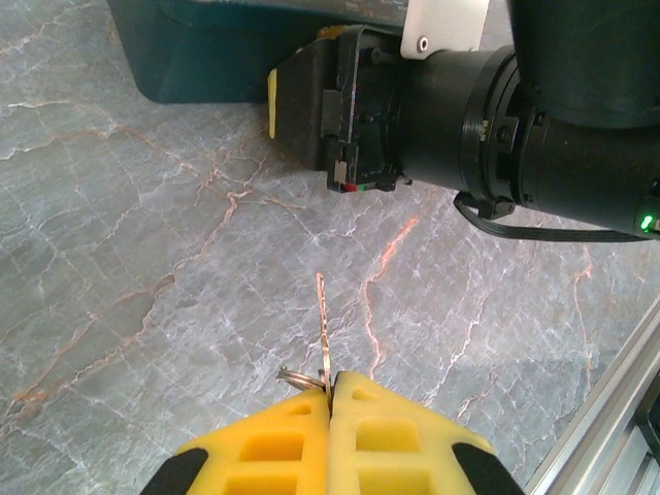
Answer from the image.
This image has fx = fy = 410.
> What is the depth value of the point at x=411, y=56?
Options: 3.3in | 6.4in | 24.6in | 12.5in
6.4in
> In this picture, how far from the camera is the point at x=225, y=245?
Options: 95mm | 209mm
209mm
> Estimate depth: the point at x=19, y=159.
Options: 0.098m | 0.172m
0.172m
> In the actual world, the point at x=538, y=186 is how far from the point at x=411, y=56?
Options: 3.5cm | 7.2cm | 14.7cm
7.2cm
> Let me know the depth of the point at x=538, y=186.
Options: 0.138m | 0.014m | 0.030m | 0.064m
0.138m
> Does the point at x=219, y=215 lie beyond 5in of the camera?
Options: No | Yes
Yes
